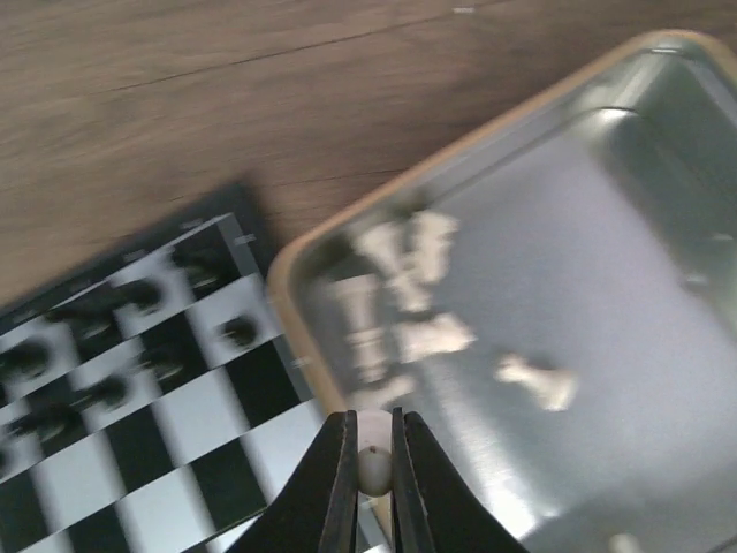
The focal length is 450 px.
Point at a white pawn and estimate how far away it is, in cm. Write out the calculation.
Location: (554, 388)
Edges: (497, 371), (574, 395)
Size in the image = √((574 - 497)² + (395 - 371)²) = 81 px
Real size ≈ 3.4 cm
Depth = focal length × real size / size in the image = 450 × 3.4 / 81 = 18.9 cm
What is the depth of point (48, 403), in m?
0.208
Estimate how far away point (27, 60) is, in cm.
26.5
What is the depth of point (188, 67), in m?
0.251
